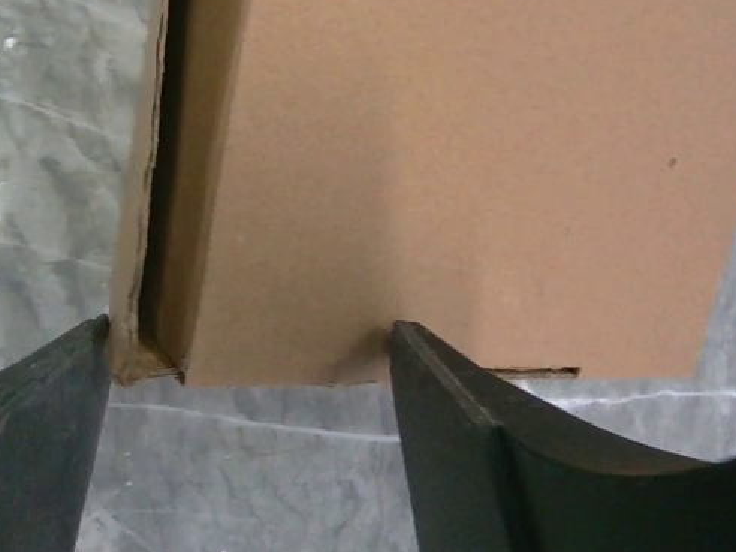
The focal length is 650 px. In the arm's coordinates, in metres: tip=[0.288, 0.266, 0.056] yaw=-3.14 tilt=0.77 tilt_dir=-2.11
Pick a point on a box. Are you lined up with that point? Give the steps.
Box: pixel (498, 123)
Going straight down, the gripper lands at: (251, 335)
Offset right in the image ≈ 0.056 m
Offset up in the image ≈ 0.047 m
Image right, in the arm's axes = (cos(yaw), sin(yaw)) = (cos(-3.14), sin(-3.14)) = (-1.000, -0.002)
Image up, in the arm's axes = (-sin(yaw), cos(yaw)) = (0.002, -1.000)
Move = offset right * image right + offset up * image up = 0.056 * (-1.000, -0.002) + 0.047 * (0.002, -1.000) = (-0.056, -0.047) m
Goal = tip + move = (0.288, 0.266) + (-0.056, -0.047) = (0.232, 0.219) m
Distance to move = sqrt((-0.056)^2 + (-0.047)^2) = 0.073 m
Lined up (within 0.02 m)? 0.073 >= 0.02, so no
